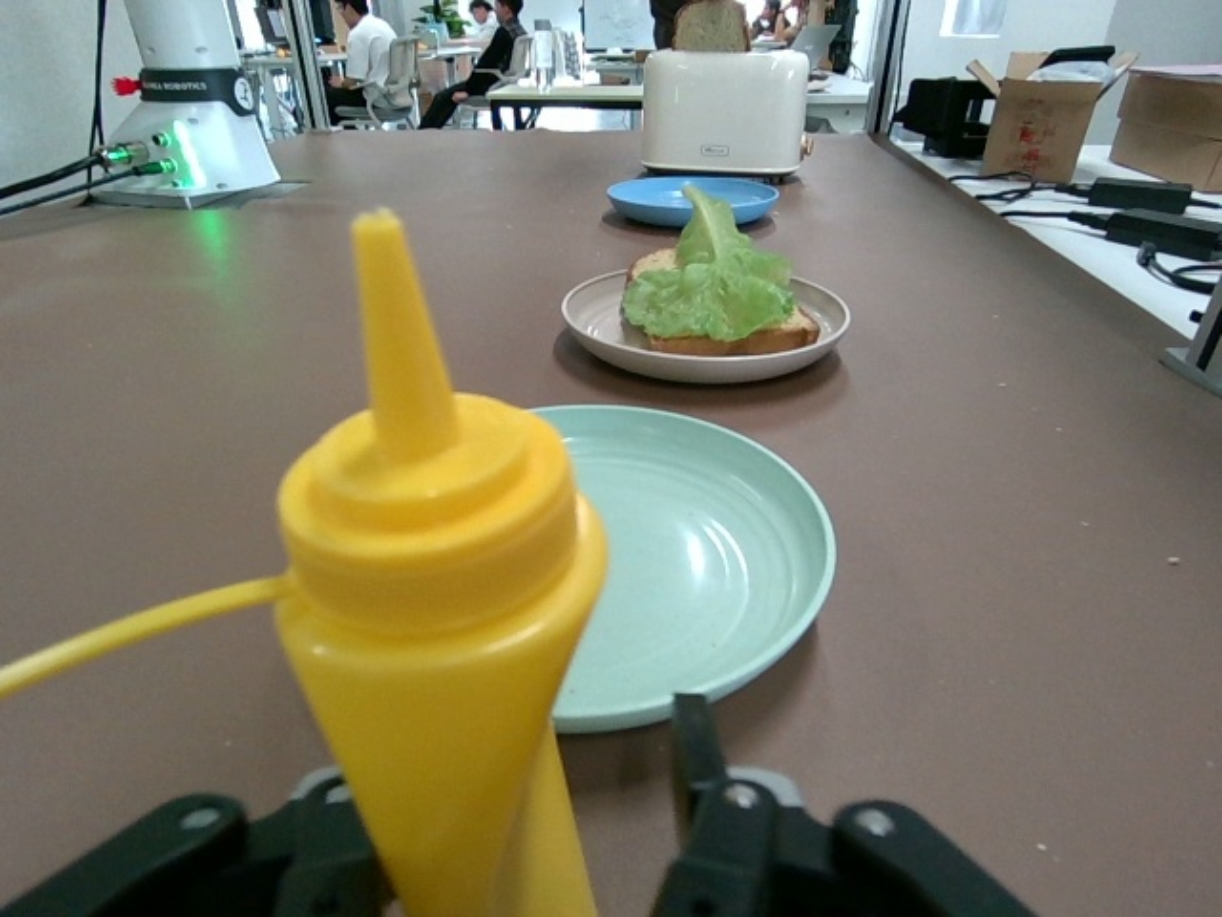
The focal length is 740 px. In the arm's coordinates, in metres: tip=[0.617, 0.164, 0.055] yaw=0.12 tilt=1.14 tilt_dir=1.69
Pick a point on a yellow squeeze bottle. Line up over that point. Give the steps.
Yellow squeeze bottle: pixel (447, 545)
Spot straight below the gripper: (578, 881)
Offset right in the picture: about -0.007 m
Offset up in the picture: about -0.044 m (measured parallel to the ground, though from here the point appears above the landing spot)
Picture right, in the arm's axes = (cos(yaw), sin(yaw)) = (cos(0.12), sin(0.12)) = (0.993, 0.120)
Picture up, in the arm's axes = (-sin(yaw), cos(yaw)) = (-0.120, 0.993)
Move = offset right * picture right + offset up * picture up = -0.007 * (0.993, 0.120) + (-0.044) * (-0.120, 0.993) = (-0.002, -0.045) m
Goal = tip + move = (0.617, 0.164) + (-0.002, -0.045) = (0.615, 0.119) m
Length of the move = sqrt((-0.002)^2 + (-0.045)^2) = 0.045 m
Lined up before moving (within 0.02 m)? 0.045 >= 0.02, so no
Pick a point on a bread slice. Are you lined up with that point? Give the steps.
Bread slice: pixel (795, 333)
Spot straight below the gripper: (578, 881)
Offset right in the picture: about 0.134 m
Offset up in the picture: about 0.348 m
Picture right, in the arm's axes = (cos(yaw), sin(yaw)) = (cos(0.12), sin(0.12)) = (0.993, 0.120)
Picture up, in the arm's axes = (-sin(yaw), cos(yaw)) = (-0.120, 0.993)
Move = offset right * picture right + offset up * picture up = 0.134 * (0.993, 0.120) + 0.348 * (-0.120, 0.993) = (0.091, 0.362) m
Goal = tip + move = (0.617, 0.164) + (0.091, 0.362) = (0.708, 0.526) m
Length of the move = sqrt(0.091^2 + 0.362^2) = 0.373 m
Lined up (within 0.02 m)? 0.373 >= 0.02, so no
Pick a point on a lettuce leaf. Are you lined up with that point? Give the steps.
Lettuce leaf: pixel (728, 287)
Spot straight below the gripper: (578, 881)
Offset right in the picture: about 0.090 m
Offset up in the picture: about 0.365 m
Picture right, in the arm's axes = (cos(yaw), sin(yaw)) = (cos(0.12), sin(0.12)) = (0.993, 0.120)
Picture up, in the arm's axes = (-sin(yaw), cos(yaw)) = (-0.120, 0.993)
Move = offset right * picture right + offset up * picture up = 0.090 * (0.993, 0.120) + 0.365 * (-0.120, 0.993) = (0.046, 0.373) m
Goal = tip + move = (0.617, 0.164) + (0.046, 0.373) = (0.663, 0.537) m
Length of the move = sqrt(0.046^2 + 0.373^2) = 0.376 m
Lined up (within 0.02 m)? 0.376 >= 0.02, so no
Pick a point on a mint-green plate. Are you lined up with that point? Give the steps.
Mint-green plate: pixel (722, 543)
Spot straight below the gripper: (578, 881)
Offset right in the picture: about 0.057 m
Offset up in the picture: about 0.139 m
Picture right, in the arm's axes = (cos(yaw), sin(yaw)) = (cos(0.12), sin(0.12)) = (0.993, 0.120)
Picture up, in the arm's axes = (-sin(yaw), cos(yaw)) = (-0.120, 0.993)
Move = offset right * picture right + offset up * picture up = 0.057 * (0.993, 0.120) + 0.139 * (-0.120, 0.993) = (0.040, 0.145) m
Goal = tip + move = (0.617, 0.164) + (0.040, 0.145) = (0.657, 0.309) m
Length of the move = sqrt(0.040^2 + 0.145^2) = 0.150 m
Lined up (within 0.02 m)? 0.150 >= 0.02, so no
